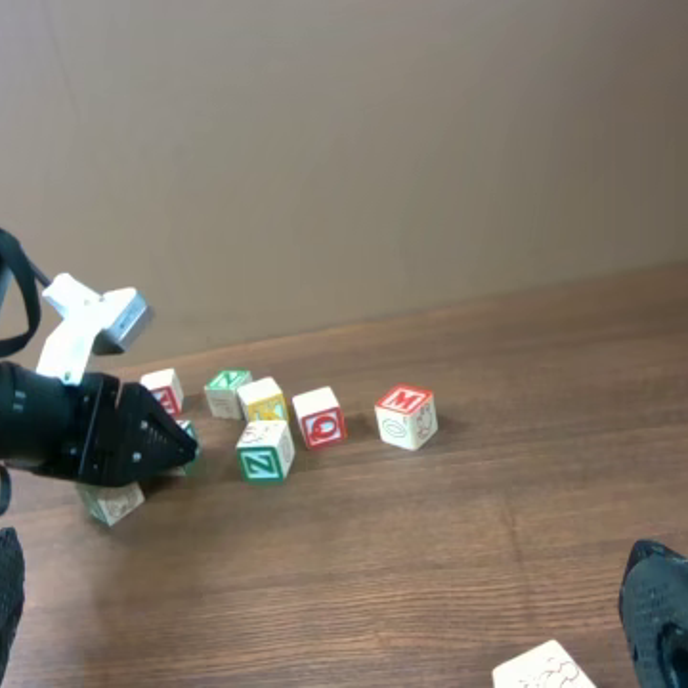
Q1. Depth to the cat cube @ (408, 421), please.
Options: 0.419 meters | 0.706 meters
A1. 0.419 meters

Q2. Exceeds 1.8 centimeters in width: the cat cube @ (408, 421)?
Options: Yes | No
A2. Yes

